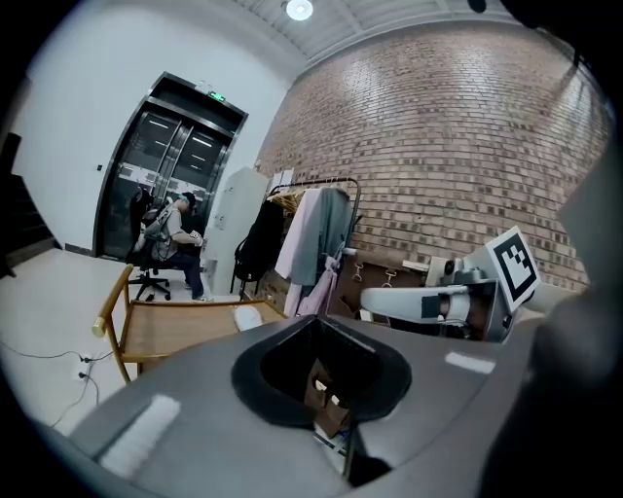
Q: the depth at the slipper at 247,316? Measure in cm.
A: 54.6 cm
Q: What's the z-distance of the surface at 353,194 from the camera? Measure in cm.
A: 112.5 cm
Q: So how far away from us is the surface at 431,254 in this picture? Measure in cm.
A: 71.8 cm
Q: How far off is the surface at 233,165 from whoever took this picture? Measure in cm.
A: 246.1 cm
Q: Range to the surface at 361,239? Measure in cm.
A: 102.7 cm
